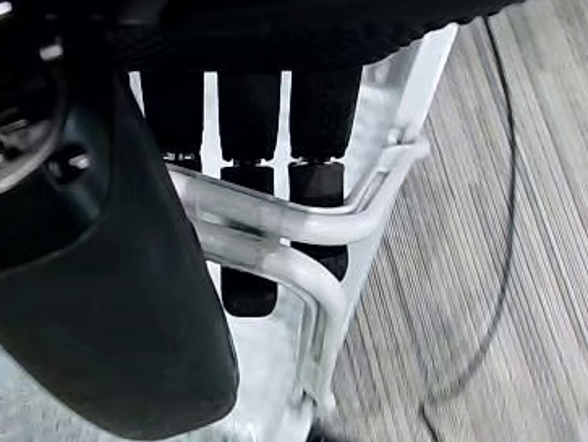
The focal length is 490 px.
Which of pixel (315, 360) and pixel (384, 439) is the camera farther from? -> pixel (384, 439)
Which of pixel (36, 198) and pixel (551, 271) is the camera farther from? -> pixel (551, 271)
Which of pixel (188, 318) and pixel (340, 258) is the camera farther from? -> pixel (340, 258)
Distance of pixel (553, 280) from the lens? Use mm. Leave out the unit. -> 656
